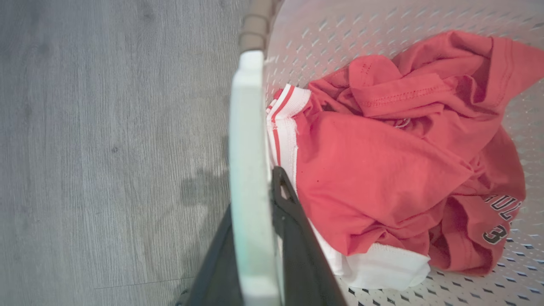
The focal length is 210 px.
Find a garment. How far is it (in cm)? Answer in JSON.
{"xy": [383, 161], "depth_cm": 16.5}
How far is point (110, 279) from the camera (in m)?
0.34
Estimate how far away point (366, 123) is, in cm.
16.6
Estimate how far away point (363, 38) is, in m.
0.15
